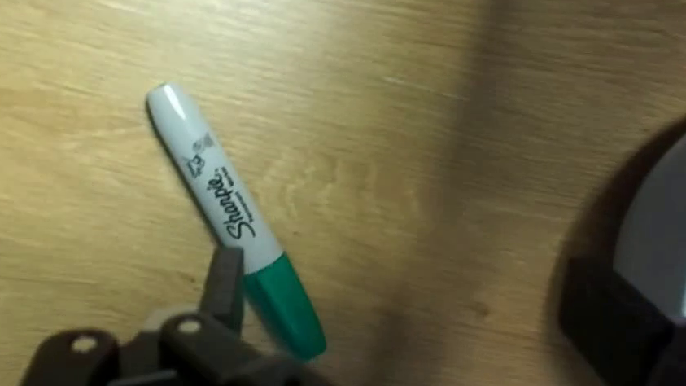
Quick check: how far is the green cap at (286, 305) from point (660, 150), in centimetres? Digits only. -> 20.1
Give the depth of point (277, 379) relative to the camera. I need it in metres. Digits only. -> 0.092
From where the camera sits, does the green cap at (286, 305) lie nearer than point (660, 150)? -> Yes.
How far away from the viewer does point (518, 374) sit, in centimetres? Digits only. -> 32.0
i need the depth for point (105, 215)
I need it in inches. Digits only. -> 10.1
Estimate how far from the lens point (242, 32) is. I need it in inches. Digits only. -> 10.1
